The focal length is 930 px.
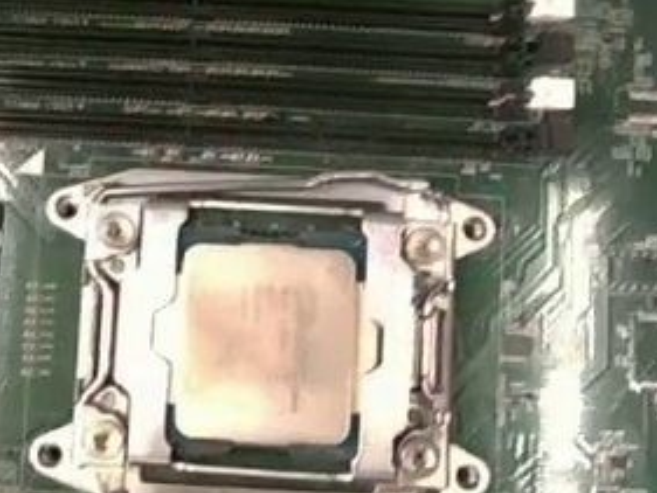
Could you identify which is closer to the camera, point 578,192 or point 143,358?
point 143,358

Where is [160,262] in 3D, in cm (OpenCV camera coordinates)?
(-3.8, 0.4, 20.4)

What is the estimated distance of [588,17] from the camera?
22.7cm

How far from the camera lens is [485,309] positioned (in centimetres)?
21.9

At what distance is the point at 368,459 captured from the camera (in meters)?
0.207

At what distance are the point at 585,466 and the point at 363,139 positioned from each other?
0.293ft

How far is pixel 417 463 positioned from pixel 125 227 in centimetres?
8.3

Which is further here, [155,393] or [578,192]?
[578,192]

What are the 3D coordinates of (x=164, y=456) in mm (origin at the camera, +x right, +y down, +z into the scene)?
(-36, 46, 202)

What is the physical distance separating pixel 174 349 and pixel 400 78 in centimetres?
8.2

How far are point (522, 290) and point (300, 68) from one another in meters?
0.072

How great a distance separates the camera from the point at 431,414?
8.31 inches

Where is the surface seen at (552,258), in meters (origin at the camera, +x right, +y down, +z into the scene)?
(0.051, 0.002, 0.222)

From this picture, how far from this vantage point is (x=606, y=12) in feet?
0.747

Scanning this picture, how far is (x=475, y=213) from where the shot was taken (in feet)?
0.719

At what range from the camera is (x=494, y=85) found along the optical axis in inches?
8.65

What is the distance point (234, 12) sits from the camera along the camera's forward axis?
21.4 centimetres

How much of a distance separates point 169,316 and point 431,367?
0.193 feet

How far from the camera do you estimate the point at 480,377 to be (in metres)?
0.218

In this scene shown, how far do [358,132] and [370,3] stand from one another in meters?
0.031
